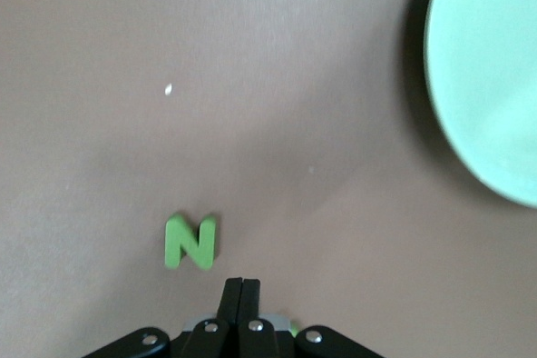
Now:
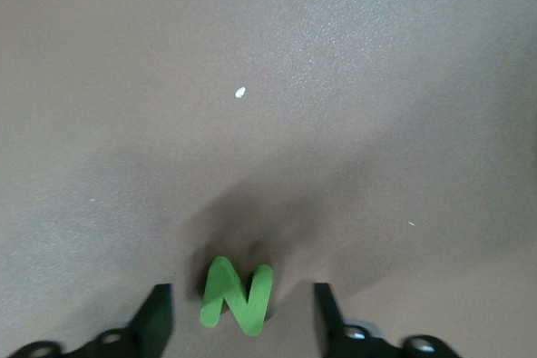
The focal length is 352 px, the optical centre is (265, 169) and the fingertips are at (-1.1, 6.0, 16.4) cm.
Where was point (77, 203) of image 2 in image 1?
[55, 192]
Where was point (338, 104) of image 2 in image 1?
[243, 89]
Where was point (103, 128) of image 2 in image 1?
[66, 130]
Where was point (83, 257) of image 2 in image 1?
[67, 232]
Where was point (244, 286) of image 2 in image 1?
[194, 235]
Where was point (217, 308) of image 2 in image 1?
[176, 254]
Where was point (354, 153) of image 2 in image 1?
[262, 125]
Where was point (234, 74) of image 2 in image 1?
[161, 75]
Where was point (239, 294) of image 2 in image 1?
[192, 241]
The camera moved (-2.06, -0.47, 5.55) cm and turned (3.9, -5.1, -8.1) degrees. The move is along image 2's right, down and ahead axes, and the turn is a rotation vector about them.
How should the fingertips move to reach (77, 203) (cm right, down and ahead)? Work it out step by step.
In image 1: (55, 192)
Lens distortion: small
Without the rotation = (55, 192) rotated by (-3.9, 5.1, 8.1) degrees = (92, 188)
Parallax in x = 92 - 77 = 15 px
Pixels from centre = 92 - 265 = -173 px
Depth = (focal length * move right - pixels from centre * move ahead) / parallax = (352 * (-2.06) - (-173) * 5.55) / 15 = (-725.12 - (-960.15)) / 15 = 235.03 / 15 = 15.7 cm
Right of the camera = (x - centre x) * depth / focal length = (77 - 265) * 15.7 / 352 = -8.4 cm
Down from the camera = (y - centre y) * depth / focal length = (203 - 169) * 15.7 / 352 = 1.5 cm
Offset = (right, down, depth) - fingertips = (-8.4, 1.5, 15.7) - (-1.1, 6.0, 16.4) = (-7.3, -4.5, -0.7) cm
Would closing now pinch that exact spot? no
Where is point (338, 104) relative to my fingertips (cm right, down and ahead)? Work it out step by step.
In image 1: (243, 89)
Lens distortion: small
Without the rotation = (243, 89) rotated by (-3.9, 5.1, 8.1) degrees = (284, 114)
Parallax in x = 284 - 338 = -54 px
Pixels from centre = 284 - 265 = 19 px
Depth = (focal length * move right - pixels from centre * move ahead) / parallax = (352 * (-2.06) - 19 * 5.55) / (-54) = (-725.12 - 105.45) / (-54) = -830.57 / (-54) = 15.4 cm
Right of the camera = (x - centre x) * depth / focal length = (338 - 265) * 15.4 / 352 = 3.2 cm
Down from the camera = (y - centre y) * depth / focal length = (104 - 169) * 15.4 / 352 = -2.8 cm
Offset = (right, down, depth) - fingertips = (3.2, -2.8, 15.4) - (-1.1, 6.0, 16.4) = (4.3, -8.8, -1.0) cm
Would closing now pinch that exact spot? no
